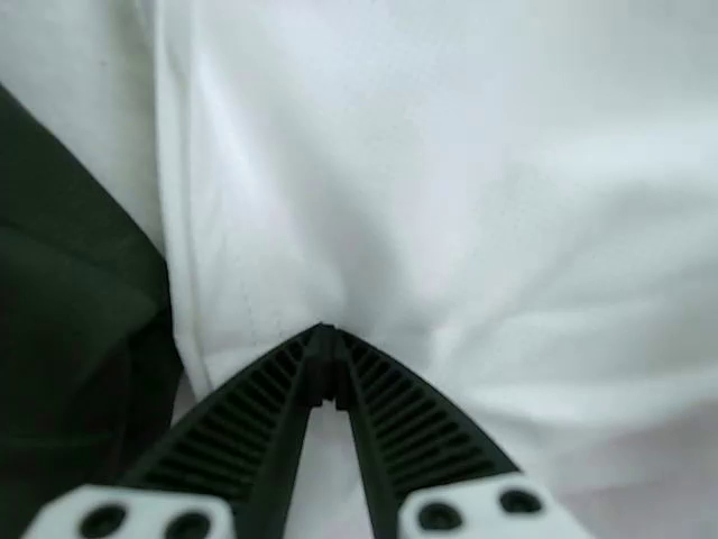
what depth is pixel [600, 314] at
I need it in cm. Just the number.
13.4
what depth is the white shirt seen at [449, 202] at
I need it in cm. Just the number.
12.4
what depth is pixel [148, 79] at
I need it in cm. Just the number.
11.0
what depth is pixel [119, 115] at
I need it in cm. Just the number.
11.2
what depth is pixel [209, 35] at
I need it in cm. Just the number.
10.8
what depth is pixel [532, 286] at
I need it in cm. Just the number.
13.0
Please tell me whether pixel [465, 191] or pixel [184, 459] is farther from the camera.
pixel [465, 191]
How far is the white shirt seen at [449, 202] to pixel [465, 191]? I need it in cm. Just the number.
0.5
